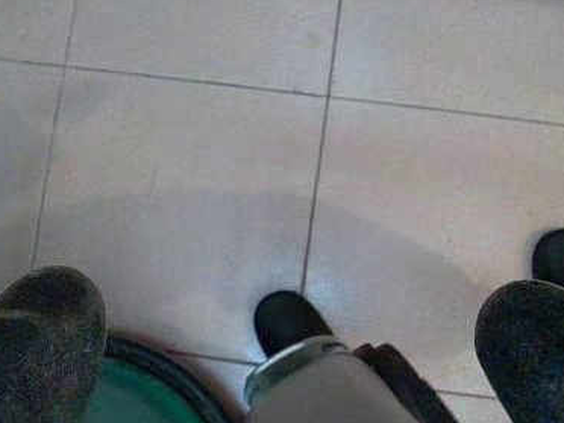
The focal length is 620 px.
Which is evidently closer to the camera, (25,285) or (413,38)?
(25,285)

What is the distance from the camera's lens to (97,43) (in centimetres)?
67.8

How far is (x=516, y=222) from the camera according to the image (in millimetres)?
651

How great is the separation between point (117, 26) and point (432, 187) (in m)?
0.385

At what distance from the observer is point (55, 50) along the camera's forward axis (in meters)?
0.678

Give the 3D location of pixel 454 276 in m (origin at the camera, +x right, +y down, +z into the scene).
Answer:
(0.179, 0.069, 0.646)

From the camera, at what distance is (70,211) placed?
660mm

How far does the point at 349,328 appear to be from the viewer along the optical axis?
0.645 metres

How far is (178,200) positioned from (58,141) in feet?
0.489

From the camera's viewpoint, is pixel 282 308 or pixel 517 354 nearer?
pixel 517 354

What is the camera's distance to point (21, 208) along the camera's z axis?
2.171 feet

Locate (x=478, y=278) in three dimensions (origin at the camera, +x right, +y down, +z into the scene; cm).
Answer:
(20.4, 7.0, 64.6)

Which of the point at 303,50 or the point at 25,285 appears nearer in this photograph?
the point at 25,285

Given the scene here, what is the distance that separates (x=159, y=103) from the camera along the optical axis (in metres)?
0.668

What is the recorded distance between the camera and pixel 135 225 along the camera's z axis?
65.8 centimetres

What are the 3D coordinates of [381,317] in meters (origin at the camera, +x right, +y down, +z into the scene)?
(0.104, 0.112, 0.645)

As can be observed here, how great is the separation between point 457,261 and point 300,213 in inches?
6.74

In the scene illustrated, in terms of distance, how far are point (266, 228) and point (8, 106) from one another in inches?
12.49

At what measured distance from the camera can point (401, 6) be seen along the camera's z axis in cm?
67.1

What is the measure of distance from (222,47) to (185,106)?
76mm

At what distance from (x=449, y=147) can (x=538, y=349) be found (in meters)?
0.596
